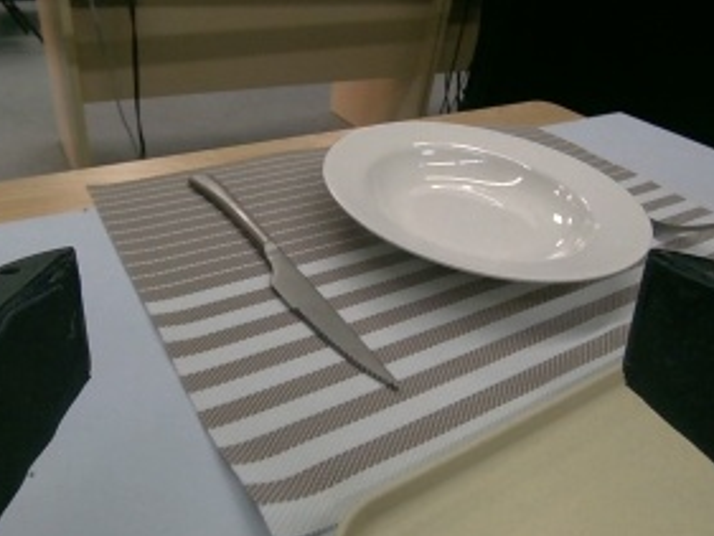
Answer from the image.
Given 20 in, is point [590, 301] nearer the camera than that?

yes

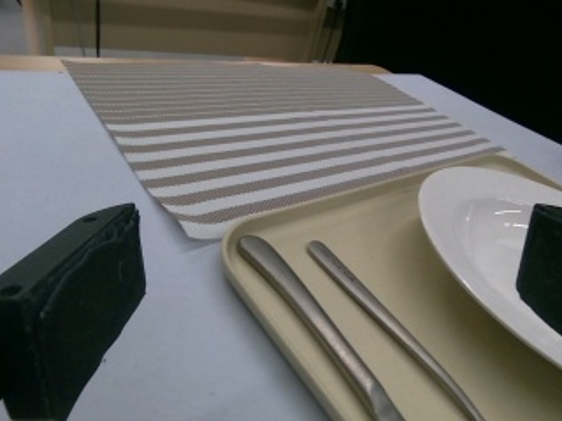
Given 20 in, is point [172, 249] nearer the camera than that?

yes

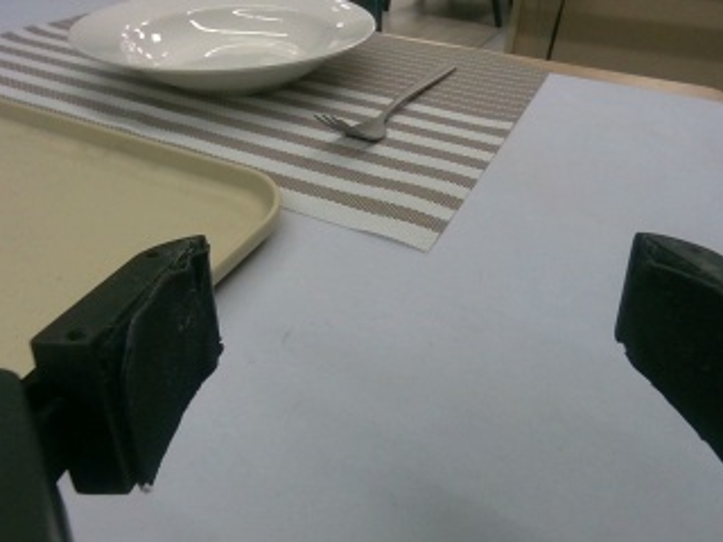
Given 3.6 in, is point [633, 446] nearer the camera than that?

no

